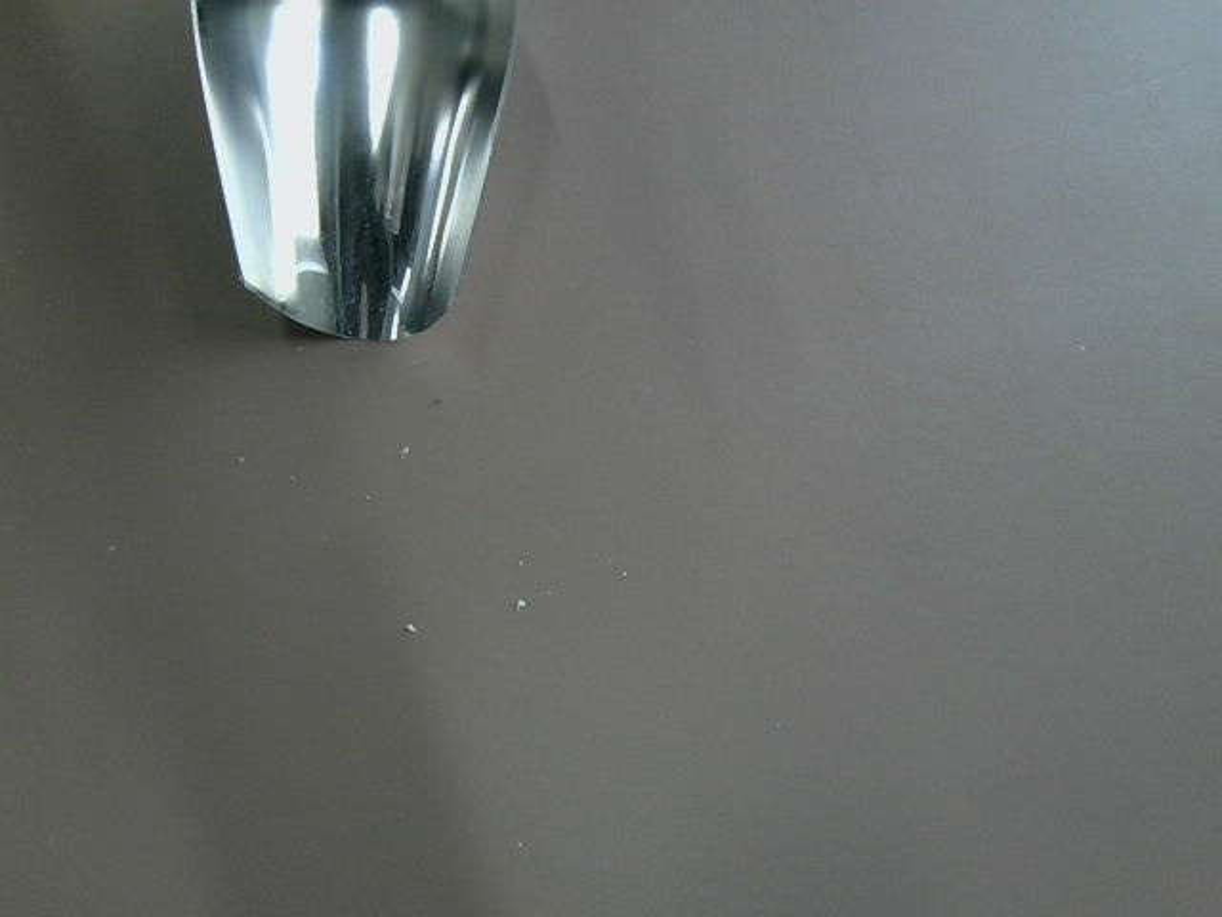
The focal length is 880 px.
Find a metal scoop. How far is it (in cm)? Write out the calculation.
Location: (354, 109)
Opposite edges: (220, 170), (485, 170)
Size in pixels = 485 - 220 = 265 px
Physical size ≈ 8.1 cm
Depth = focal length · physical size / size in pixels = 880 · 8.1 / 265 = 26.9 cm
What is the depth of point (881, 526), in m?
0.317
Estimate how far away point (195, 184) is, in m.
0.302
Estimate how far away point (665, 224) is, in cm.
30.9
